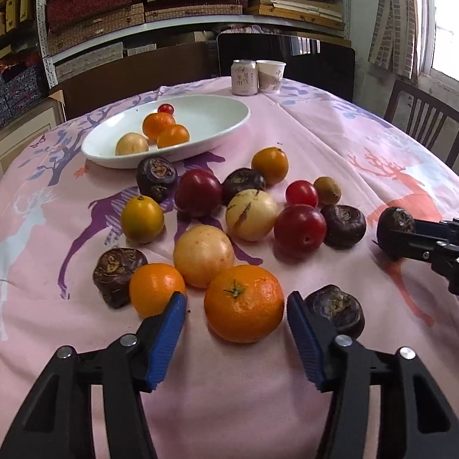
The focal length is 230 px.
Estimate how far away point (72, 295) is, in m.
0.147
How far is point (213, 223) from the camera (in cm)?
19.6
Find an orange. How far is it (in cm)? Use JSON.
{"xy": [244, 299], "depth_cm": 11.1}
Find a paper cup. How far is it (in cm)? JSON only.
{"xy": [271, 71], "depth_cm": 42.7}
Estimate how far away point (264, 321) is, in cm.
11.2
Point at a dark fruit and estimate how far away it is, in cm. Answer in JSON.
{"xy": [346, 223], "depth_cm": 16.7}
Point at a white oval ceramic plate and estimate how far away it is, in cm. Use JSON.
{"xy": [209, 118], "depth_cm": 34.5}
